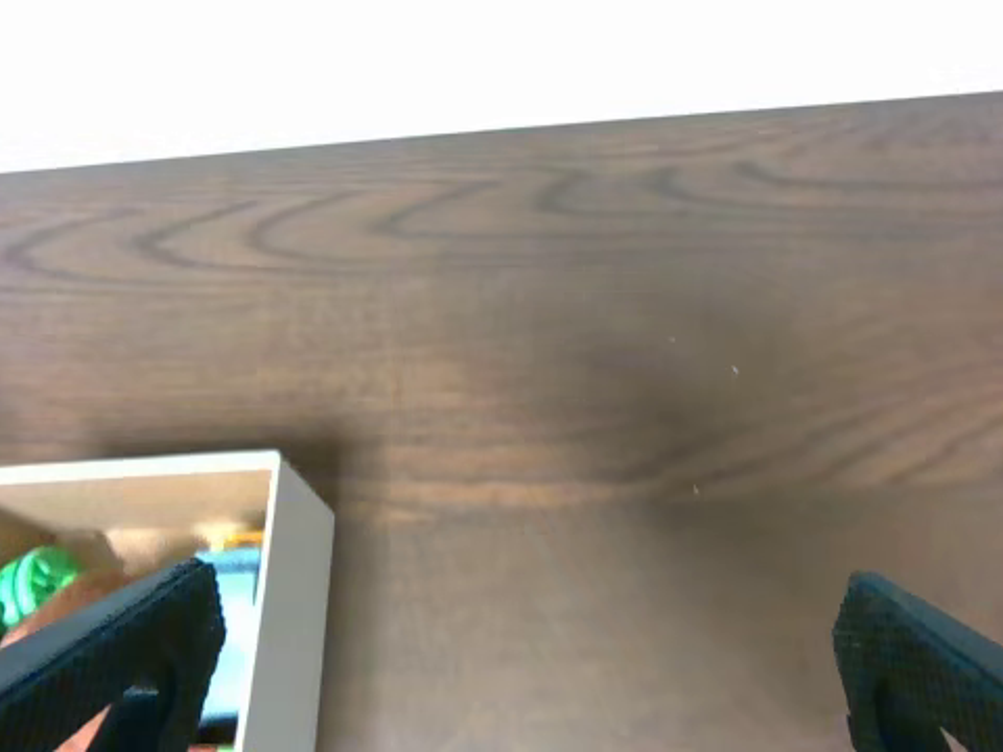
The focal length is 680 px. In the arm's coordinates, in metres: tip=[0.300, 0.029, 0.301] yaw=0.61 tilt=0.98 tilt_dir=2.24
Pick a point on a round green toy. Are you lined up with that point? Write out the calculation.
Round green toy: at (38, 573)
Where the gripper would land if it went straight down: (570, 743)
Offset right in the image ≈ -0.277 m
Offset up in the image ≈ 0.073 m
Image right, in the arm's axes = (cos(yaw), sin(yaw)) = (cos(0.61), sin(0.61)) = (0.820, 0.573)
Image up, in the arm's axes = (-sin(yaw), cos(yaw)) = (-0.573, 0.820)
Move = offset right × image right + offset up × image up = -0.277 × (0.820, 0.573) + 0.073 × (-0.573, 0.820) = (-0.269, -0.099) m
Target = tip + move = (0.300, 0.029) + (-0.269, -0.099) = (0.031, -0.070) m
Length of the move = √((-0.269)² + (-0.099)²) = 0.287 m
Lined up (within 0.02 m)? 0.287 ≥ 0.02, so no
